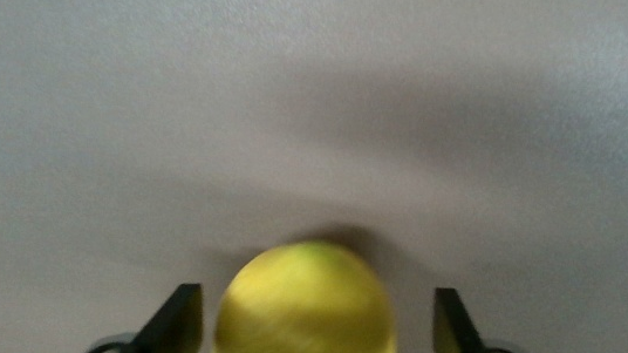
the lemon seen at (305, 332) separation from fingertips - 3.2 centimeters
